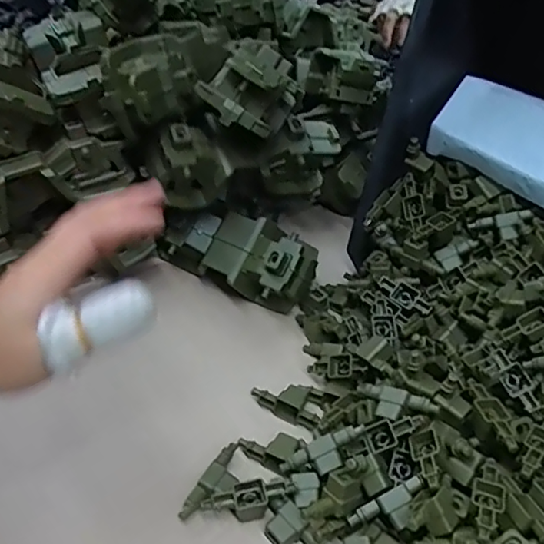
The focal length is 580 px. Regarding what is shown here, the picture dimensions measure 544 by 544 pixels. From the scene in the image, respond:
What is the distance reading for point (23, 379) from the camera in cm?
31.6

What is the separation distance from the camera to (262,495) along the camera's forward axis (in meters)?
0.409

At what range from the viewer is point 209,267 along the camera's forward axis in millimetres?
582

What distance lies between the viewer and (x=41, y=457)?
0.433 metres

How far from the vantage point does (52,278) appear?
1.000 ft

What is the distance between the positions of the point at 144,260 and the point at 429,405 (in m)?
0.344

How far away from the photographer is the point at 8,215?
52.9 cm

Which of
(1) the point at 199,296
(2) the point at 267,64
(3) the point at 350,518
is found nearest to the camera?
(3) the point at 350,518

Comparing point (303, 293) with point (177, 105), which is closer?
point (177, 105)

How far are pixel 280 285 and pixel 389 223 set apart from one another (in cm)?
12.6

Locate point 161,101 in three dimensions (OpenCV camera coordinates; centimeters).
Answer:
(-9.4, -14.6, 49.2)

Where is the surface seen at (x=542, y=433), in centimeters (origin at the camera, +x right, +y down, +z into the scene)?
(19.6, 11.7, 41.8)

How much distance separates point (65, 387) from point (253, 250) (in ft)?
0.697

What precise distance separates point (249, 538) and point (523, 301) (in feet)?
0.922

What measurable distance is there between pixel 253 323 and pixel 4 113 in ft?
0.977

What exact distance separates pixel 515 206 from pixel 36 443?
0.460m

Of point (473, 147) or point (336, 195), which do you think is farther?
point (336, 195)

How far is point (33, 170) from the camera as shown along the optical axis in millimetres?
506

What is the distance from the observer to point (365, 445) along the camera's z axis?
42.3 centimetres

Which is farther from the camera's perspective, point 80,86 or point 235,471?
point 80,86

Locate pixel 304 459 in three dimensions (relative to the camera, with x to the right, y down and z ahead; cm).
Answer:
(2.4, 13.8, 42.5)

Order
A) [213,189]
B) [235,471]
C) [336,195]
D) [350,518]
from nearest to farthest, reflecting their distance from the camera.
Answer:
[350,518] → [235,471] → [213,189] → [336,195]

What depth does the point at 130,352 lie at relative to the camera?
1.733 ft
